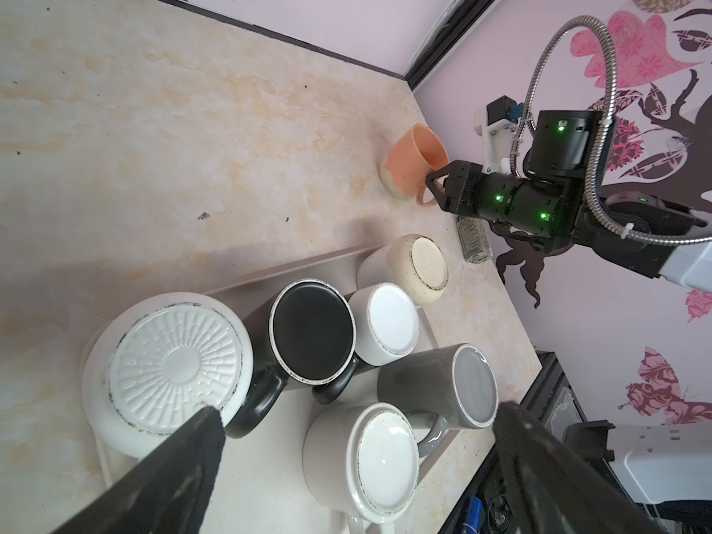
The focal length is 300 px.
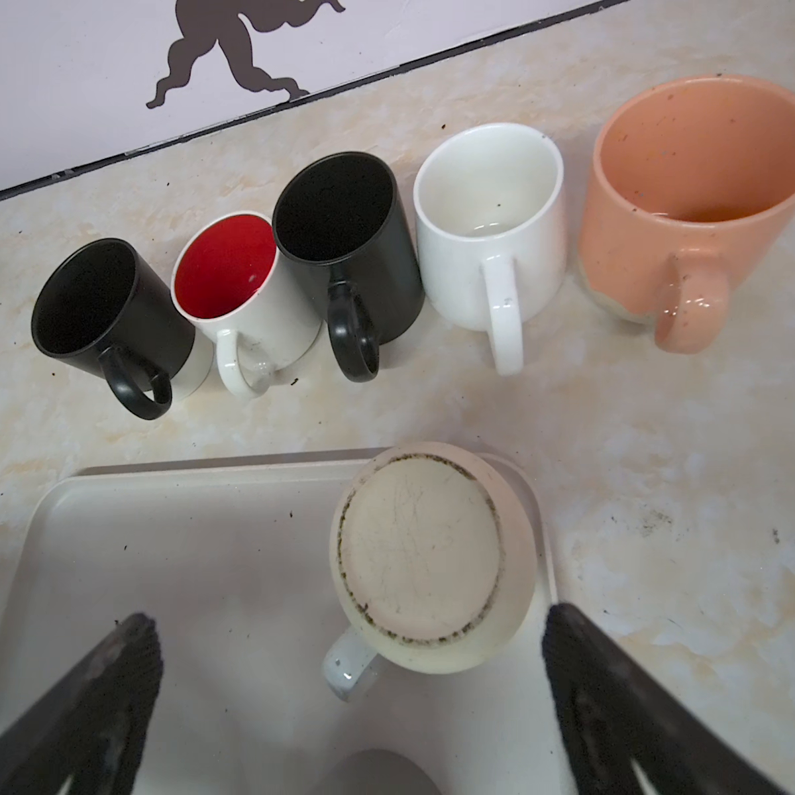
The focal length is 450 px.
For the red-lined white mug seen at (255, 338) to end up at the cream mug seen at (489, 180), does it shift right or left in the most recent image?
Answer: Right.
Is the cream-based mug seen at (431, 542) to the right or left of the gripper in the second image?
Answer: Right.
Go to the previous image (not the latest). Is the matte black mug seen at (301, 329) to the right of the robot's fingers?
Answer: No.
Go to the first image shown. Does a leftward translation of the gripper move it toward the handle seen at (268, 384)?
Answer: Yes.
